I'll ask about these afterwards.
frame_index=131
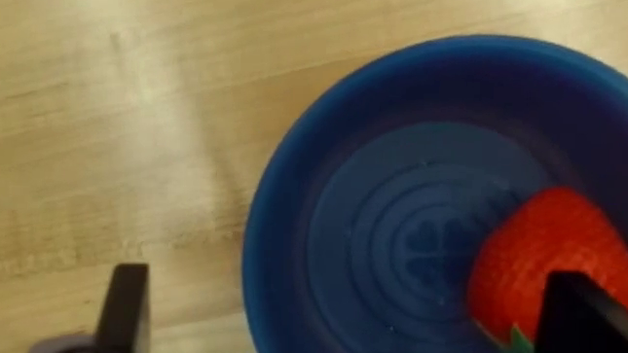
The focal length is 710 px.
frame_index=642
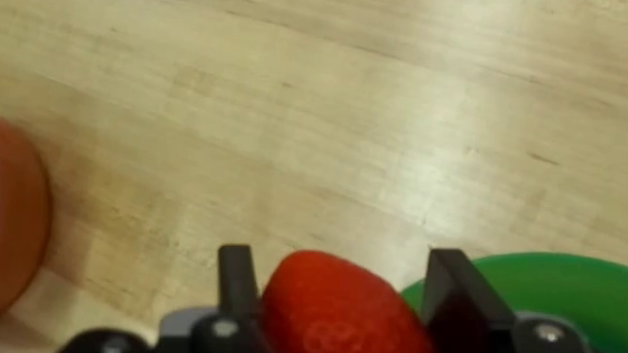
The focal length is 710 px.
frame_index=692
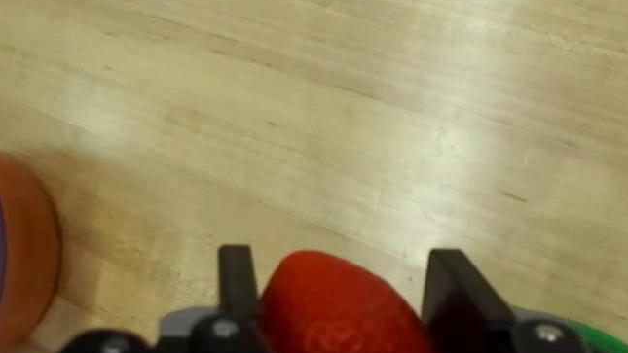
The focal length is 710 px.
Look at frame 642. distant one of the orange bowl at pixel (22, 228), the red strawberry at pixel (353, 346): the orange bowl
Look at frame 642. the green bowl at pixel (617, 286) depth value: 0.193 m
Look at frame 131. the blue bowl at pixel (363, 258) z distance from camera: 0.228 m
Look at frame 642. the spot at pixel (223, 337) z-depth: 0.119 m
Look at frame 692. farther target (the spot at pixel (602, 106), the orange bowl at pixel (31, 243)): the orange bowl at pixel (31, 243)
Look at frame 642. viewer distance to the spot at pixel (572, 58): 0.248 m
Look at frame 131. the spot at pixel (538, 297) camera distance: 0.191 m
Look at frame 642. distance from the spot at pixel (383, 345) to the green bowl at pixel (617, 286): 0.077 m
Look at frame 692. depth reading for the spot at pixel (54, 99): 0.334 m
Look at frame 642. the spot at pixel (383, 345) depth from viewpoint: 0.147 m
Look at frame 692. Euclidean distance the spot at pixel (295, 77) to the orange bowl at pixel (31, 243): 0.133 m
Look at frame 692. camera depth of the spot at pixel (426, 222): 0.266 m
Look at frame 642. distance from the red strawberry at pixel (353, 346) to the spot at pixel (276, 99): 0.151 m
